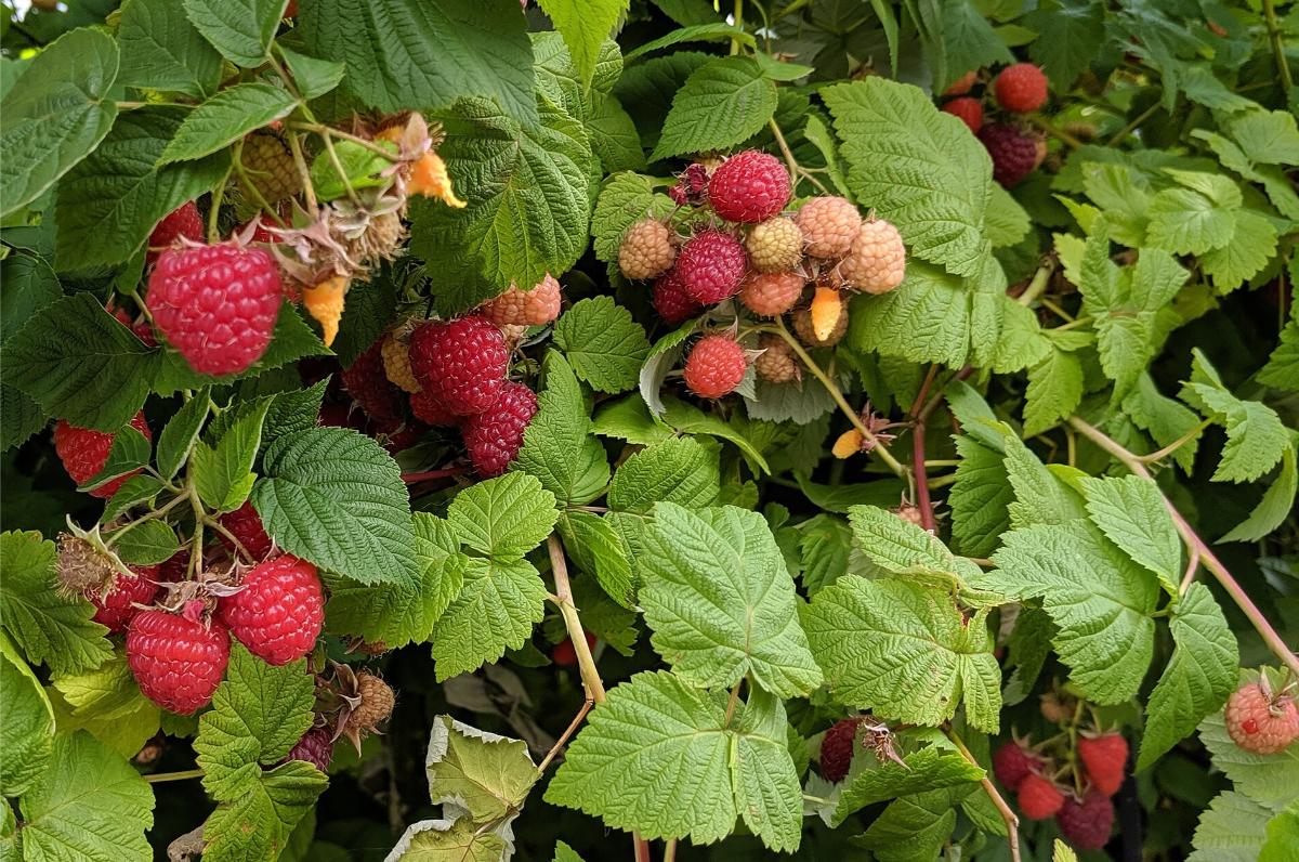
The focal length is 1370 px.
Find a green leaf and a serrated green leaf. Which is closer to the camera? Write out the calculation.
Green leaf: pixel (916, 169), depth ≈ 38.6 cm
Serrated green leaf: pixel (903, 653), depth ≈ 32.6 cm
Depths: 32.6 < 38.6
Answer: serrated green leaf
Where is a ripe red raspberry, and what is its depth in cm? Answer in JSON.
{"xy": [215, 304], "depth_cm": 24.2}
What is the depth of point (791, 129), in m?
0.396
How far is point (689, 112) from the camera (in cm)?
37.3
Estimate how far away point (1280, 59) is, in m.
0.520
